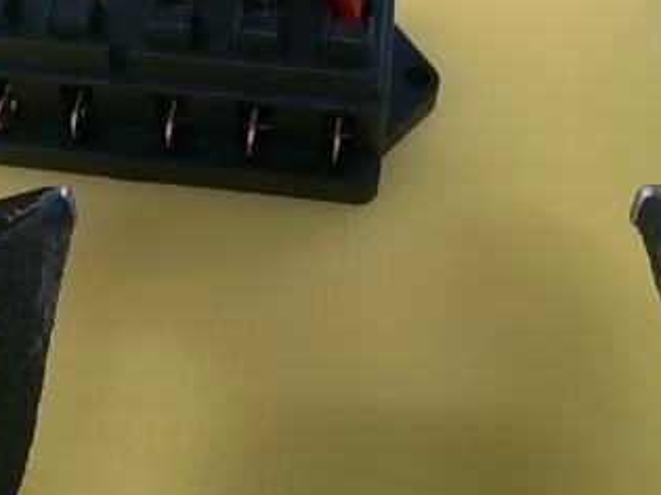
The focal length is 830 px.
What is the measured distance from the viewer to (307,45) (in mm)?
139

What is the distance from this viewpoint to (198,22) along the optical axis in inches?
5.49

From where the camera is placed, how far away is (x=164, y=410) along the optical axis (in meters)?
0.138

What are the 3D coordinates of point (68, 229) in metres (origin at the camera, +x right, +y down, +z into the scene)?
(-0.033, -0.002, 0.102)

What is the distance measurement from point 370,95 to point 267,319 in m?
0.043

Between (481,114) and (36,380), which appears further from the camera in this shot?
(481,114)

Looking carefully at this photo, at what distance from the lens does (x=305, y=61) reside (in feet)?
0.449

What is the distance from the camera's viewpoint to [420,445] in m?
0.135

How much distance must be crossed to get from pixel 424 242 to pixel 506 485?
4.5 cm

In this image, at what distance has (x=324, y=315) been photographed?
0.148 m

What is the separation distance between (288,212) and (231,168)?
0.047 feet

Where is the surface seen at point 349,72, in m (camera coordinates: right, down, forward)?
(0.003, -0.030, 0.136)

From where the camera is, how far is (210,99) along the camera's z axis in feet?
0.470

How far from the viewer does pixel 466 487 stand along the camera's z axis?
0.131 meters

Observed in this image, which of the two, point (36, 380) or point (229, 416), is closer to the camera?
point (36, 380)

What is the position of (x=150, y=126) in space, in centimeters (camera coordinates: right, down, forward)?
(-3.4, -2.3, 15.2)

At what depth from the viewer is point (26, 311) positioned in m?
0.086

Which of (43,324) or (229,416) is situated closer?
(43,324)

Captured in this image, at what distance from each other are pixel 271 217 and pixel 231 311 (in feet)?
0.067

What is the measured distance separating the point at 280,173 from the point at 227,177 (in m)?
0.011
